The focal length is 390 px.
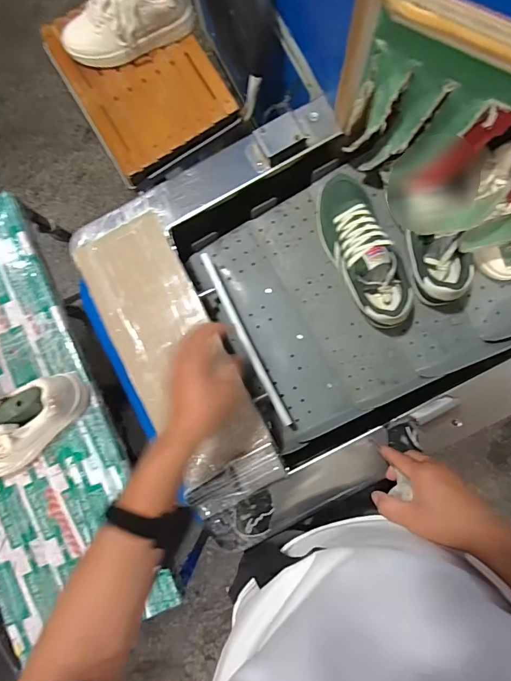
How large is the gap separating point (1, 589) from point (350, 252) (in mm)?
865

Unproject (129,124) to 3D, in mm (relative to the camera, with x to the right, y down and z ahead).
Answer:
(-260, -445, 823)

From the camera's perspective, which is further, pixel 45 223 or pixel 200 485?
pixel 45 223

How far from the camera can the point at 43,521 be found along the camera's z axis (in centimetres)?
73.3

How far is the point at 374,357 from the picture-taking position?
2.203ft

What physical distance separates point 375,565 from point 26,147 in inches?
69.08

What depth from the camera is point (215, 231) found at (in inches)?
27.51

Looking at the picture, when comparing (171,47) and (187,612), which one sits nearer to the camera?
(171,47)

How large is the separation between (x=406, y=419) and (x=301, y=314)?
0.244 metres

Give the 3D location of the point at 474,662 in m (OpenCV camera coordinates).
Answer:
(0.169, 0.248, 0.298)

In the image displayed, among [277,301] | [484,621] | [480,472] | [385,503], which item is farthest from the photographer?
[480,472]

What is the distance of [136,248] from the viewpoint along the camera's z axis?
2.182 feet

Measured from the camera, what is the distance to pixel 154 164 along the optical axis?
0.816 metres

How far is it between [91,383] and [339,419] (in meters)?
0.459

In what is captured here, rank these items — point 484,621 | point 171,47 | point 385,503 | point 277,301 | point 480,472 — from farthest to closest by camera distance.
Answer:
point 480,472 > point 171,47 > point 277,301 > point 385,503 > point 484,621

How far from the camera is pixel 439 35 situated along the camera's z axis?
1.283 ft

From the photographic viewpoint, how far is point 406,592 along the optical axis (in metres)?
0.352

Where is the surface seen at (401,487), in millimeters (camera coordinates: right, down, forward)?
(186, 187, 498)

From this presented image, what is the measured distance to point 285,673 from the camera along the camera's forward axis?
10.86 inches

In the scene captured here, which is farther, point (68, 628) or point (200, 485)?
point (200, 485)

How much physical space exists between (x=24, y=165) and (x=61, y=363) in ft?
3.724

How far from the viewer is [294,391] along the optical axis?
690mm

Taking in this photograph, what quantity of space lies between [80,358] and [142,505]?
42.3 centimetres
